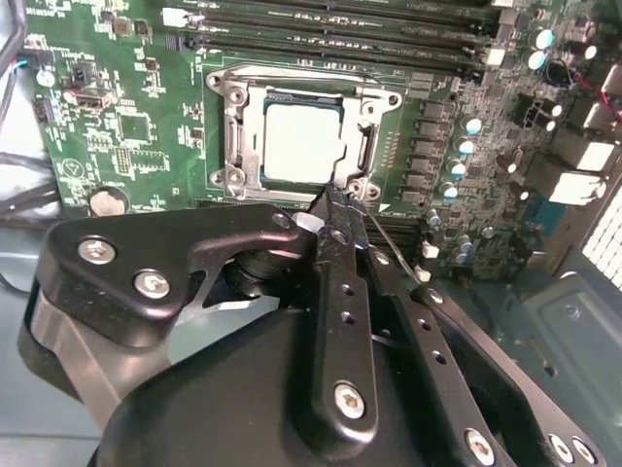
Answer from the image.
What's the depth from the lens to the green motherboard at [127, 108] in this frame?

About 0.207 m from the camera.

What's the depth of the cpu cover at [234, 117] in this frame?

About 0.206 m from the camera.

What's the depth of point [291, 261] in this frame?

About 0.110 m from the camera.

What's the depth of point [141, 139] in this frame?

About 0.216 m from the camera.

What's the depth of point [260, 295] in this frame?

About 0.108 m from the camera.

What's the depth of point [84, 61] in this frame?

About 0.193 m from the camera.

